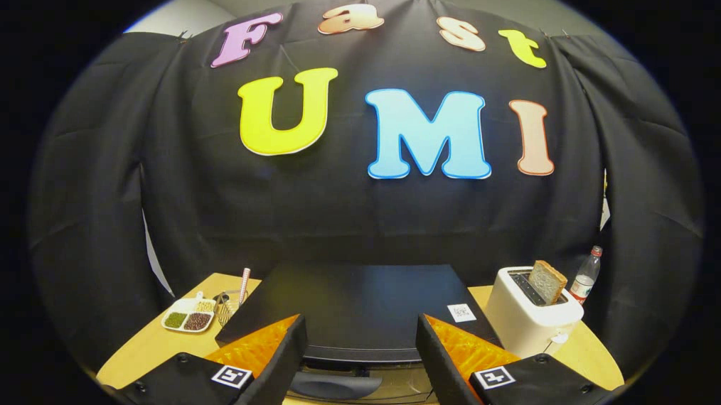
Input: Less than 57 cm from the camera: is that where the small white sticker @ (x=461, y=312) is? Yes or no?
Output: Yes.
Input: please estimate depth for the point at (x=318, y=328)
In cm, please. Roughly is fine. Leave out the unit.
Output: 22
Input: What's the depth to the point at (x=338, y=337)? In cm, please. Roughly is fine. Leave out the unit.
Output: 20
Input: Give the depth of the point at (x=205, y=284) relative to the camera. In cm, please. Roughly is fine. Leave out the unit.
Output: 57
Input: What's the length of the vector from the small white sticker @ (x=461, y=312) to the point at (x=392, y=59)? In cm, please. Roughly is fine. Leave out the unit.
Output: 75
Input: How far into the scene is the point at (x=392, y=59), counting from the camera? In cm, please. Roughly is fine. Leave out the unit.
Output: 57
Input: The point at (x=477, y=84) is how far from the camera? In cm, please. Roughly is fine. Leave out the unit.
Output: 57
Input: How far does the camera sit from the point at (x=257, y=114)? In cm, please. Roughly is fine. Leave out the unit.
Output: 60
